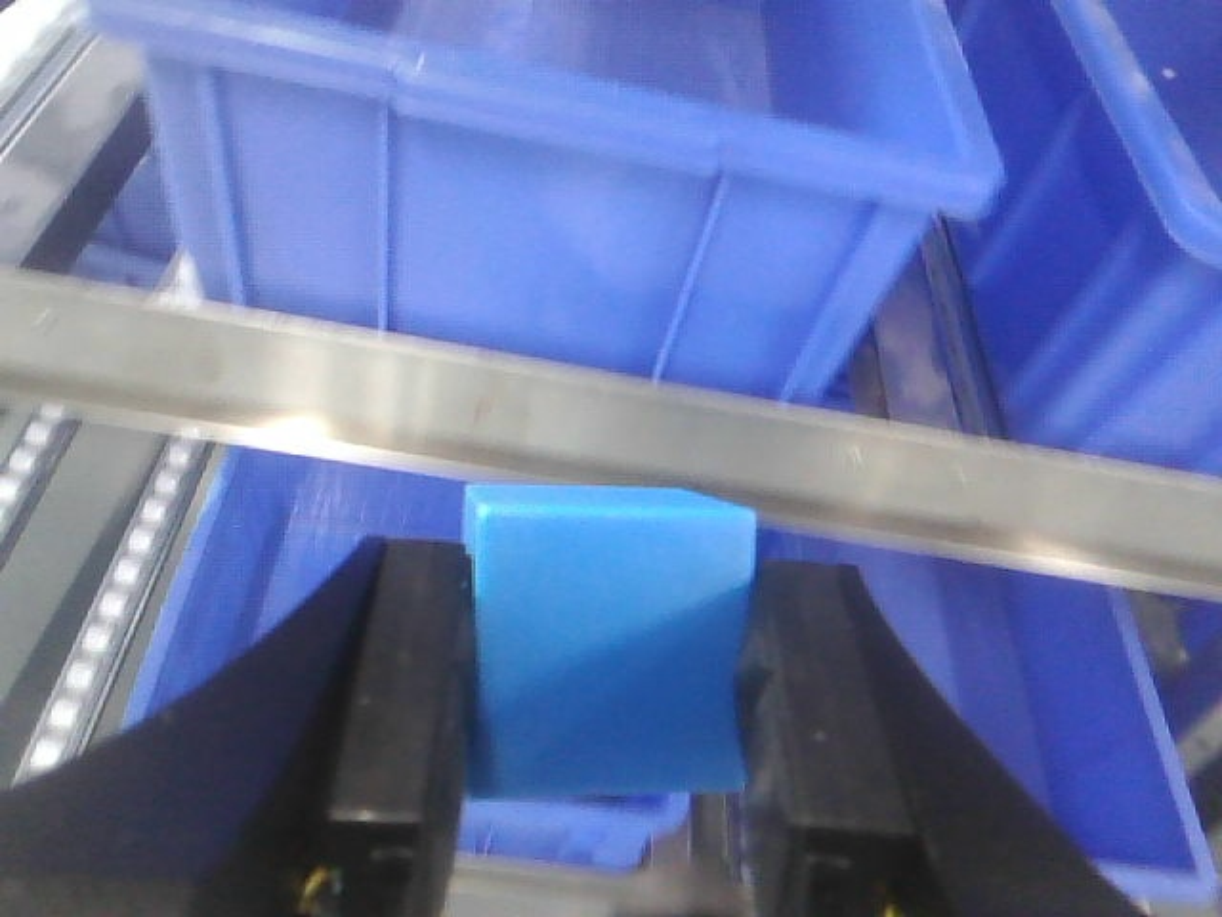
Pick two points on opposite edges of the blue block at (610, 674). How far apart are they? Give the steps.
Actual size ≈ 3.8 cm
Endpoints: (610, 488), (610, 795)
Size in the image = 795 − 488 = 307 px
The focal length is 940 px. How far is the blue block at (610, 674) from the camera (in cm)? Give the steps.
Distance = focal length × actual size ÷ size in the image = 940 × 3.8 ÷ 307 = 11.6 cm
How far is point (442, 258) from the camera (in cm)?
43.4
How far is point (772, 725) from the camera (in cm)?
9.1
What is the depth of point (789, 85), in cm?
62.7
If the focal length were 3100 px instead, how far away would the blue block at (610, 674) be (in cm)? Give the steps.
Distance = focal length × actual size ÷ size in the image = 3100 × 3.8 ÷ 307 = 38.4 cm
